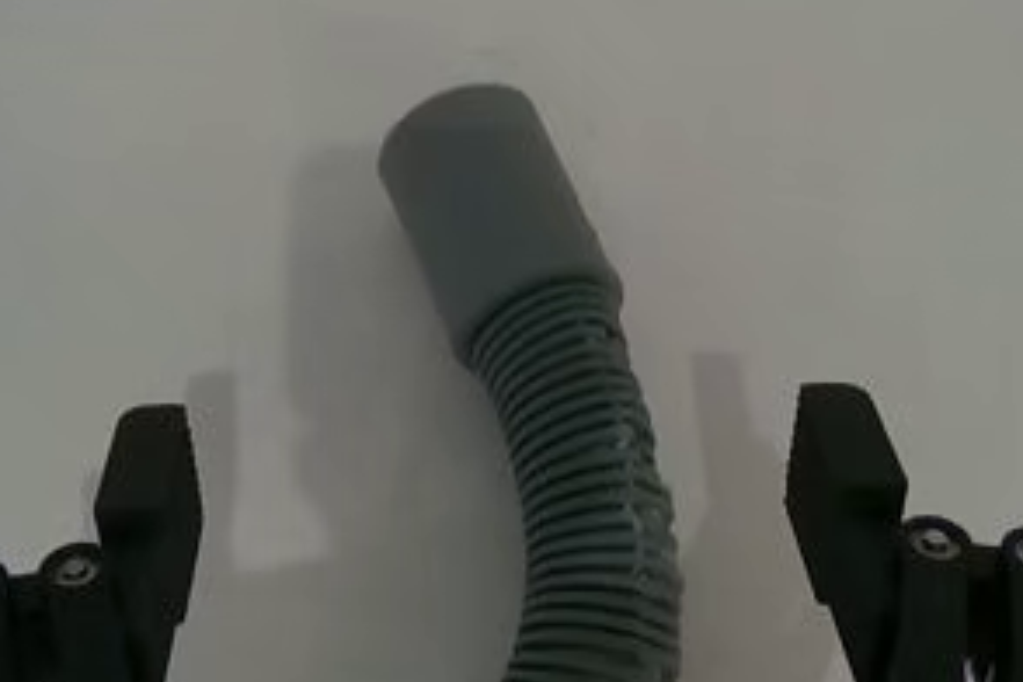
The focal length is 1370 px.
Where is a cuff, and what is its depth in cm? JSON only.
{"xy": [492, 186], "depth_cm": 19.1}
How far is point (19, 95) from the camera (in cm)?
23.1
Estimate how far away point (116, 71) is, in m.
0.232
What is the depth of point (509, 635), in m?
0.187
